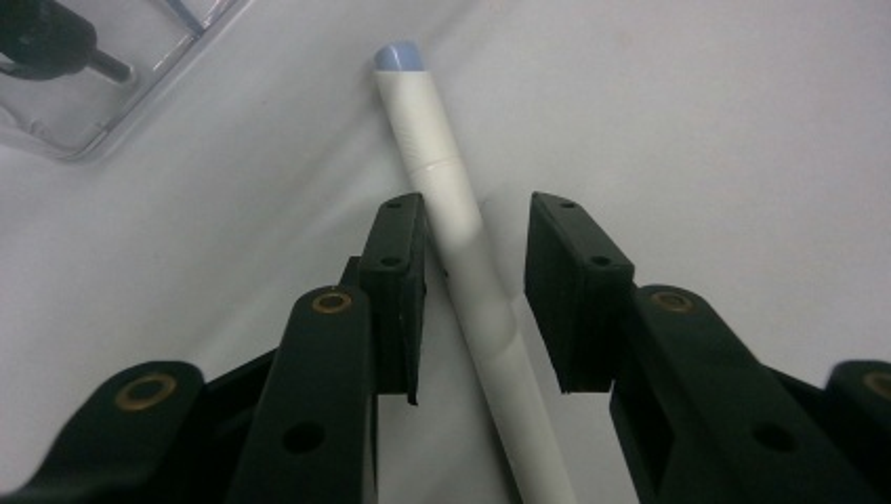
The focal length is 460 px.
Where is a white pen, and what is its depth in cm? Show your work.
Location: (421, 116)
Endpoints: (447, 286), (497, 269)
Size in the image = √((497 - 447)² + (286 - 269)²) = 53 px
True size ≈ 1.2 cm
Distance = focal length × true size / size in the image = 460 × 1.2 / 53 = 10.4 cm
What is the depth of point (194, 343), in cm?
10.7
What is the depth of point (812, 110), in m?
0.125
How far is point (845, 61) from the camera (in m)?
0.126
